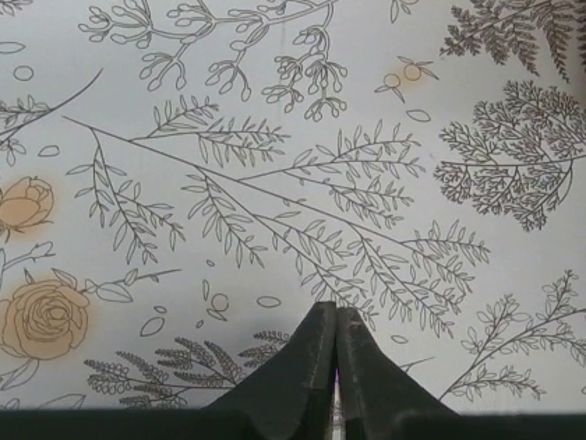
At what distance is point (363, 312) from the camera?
19.0 centimetres

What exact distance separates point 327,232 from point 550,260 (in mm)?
85

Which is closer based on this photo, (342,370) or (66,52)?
(342,370)

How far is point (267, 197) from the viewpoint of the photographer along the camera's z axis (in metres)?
0.198

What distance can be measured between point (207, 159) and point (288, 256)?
1.77 inches

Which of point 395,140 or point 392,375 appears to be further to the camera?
point 395,140

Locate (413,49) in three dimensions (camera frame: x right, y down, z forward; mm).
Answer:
(47, -66, 213)

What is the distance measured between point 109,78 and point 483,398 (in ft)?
0.576

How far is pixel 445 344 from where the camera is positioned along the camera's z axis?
18.8cm

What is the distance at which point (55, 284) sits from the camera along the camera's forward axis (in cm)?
18.8

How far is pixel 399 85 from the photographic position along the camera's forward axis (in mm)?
209

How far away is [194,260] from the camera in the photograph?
0.629 feet

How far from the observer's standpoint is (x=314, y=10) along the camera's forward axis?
21.5 centimetres

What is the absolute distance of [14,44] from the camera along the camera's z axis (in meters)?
0.206

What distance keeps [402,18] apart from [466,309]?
115 millimetres

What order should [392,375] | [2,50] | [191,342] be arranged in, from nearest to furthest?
[392,375] → [191,342] → [2,50]

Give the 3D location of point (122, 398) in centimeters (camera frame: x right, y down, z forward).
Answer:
(-5.6, 5.9, 18.1)

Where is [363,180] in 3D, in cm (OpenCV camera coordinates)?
(2.6, -1.4, 20.1)

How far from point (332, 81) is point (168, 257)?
0.089m

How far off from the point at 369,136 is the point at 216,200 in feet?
0.199

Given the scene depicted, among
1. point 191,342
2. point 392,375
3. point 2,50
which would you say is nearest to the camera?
point 392,375

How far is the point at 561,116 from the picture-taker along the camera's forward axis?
210mm
